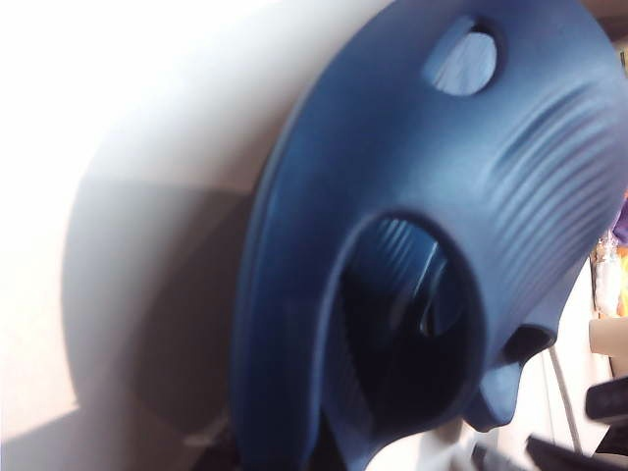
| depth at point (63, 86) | 10.0 centimetres |
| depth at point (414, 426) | 13.2 centimetres |
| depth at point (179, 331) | 11.9 centimetres |
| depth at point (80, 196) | 10.2 centimetres |
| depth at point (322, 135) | 9.1 centimetres |
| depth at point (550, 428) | 44.0 centimetres |
